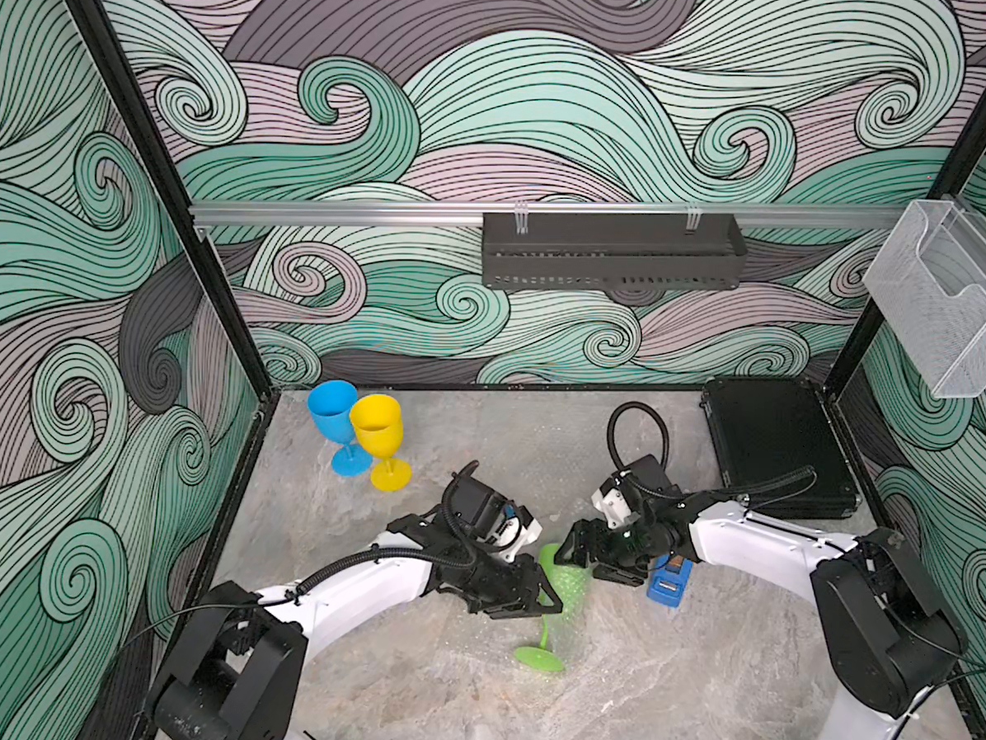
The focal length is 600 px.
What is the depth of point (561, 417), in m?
1.192
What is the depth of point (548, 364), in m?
1.242
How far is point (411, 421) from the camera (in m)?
1.196
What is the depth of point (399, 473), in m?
1.096
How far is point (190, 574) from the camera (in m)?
1.015
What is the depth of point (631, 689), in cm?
85.5
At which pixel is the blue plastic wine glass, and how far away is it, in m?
(334, 402), 1.017 m
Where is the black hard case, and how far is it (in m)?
(800, 466), 0.634 m
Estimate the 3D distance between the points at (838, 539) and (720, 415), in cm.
61.2
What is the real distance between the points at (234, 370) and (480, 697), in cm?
78.2
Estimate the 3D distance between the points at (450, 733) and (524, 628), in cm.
17.7
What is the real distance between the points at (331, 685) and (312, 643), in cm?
44.0
